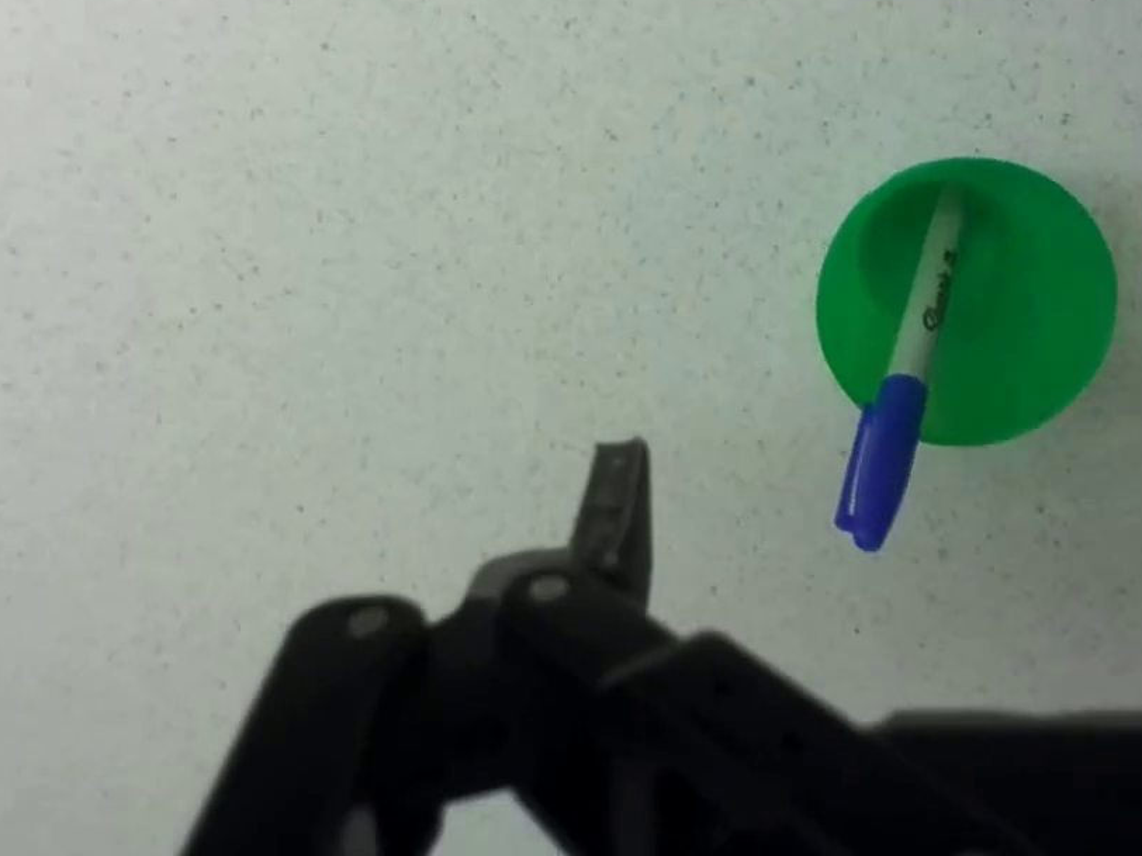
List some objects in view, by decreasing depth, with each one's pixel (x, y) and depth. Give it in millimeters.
1. green cup: [1030, 315]; 309 mm
2. blue marker: [879, 465]; 257 mm

